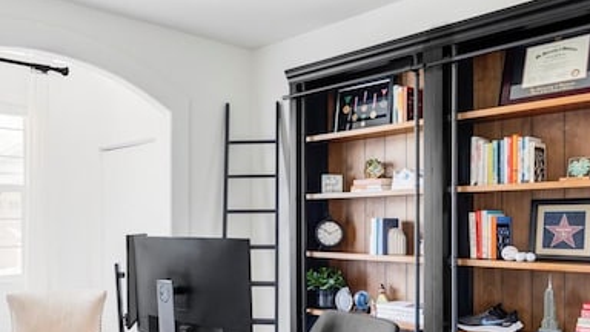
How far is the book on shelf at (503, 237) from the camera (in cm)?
286.9
